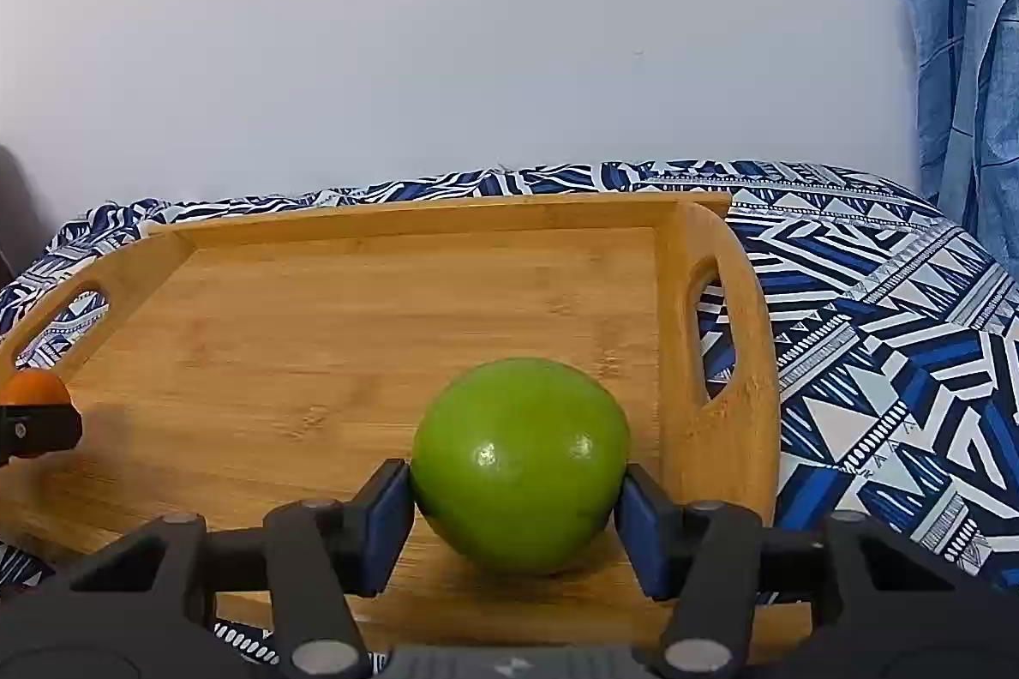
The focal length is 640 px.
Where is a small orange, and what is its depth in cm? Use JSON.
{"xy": [29, 386], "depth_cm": 20.5}
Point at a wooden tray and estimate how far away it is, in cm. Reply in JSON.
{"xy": [257, 363], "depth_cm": 27.6}
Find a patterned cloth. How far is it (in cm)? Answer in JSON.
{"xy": [938, 409], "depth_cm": 21.8}
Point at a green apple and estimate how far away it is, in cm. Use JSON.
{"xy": [519, 452], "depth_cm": 12.3}
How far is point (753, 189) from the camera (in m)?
0.41
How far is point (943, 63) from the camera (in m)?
0.42
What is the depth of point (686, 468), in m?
0.19
